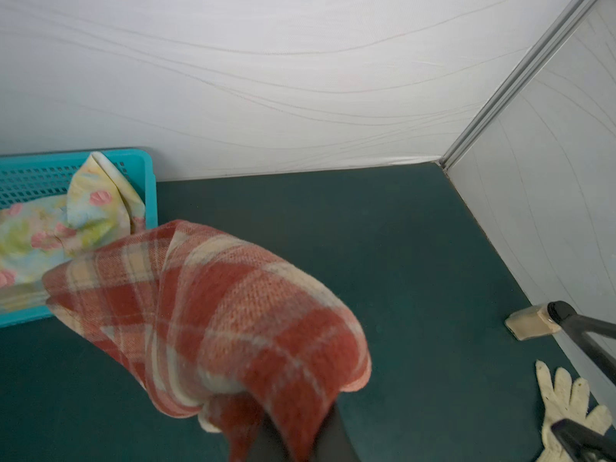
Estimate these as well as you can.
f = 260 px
Checking: how far is the spot at column 408, row 193 from my camera right now (cm)? Just the number.
Answer:
70.1
The spot at column 446, row 74 is how far from the camera (cm)? Just the number.
Answer:
54.6
Range to the spot at column 419, row 345 (cm)? Just the number.
Answer:
50.7
Find the distance between the spot at column 593, row 386 and the spot at column 10, row 441. Use cm. Just the number.
Answer:
96.7
From where the camera is, is the spot at column 10, row 441 the more distant one compared to the spot at column 481, row 261?
Answer:
Nope.
Depth to the spot at column 536, row 399, please. Use cm. Just the number.
Answer:
50.3
How far is the spot at column 593, row 386 from where the picture was taken (cm)? Just the number.
Answer:
53.5
How far is the spot at column 408, row 193 to the spot at column 446, row 74 (cm)? Just the number.
Answer:
26.4
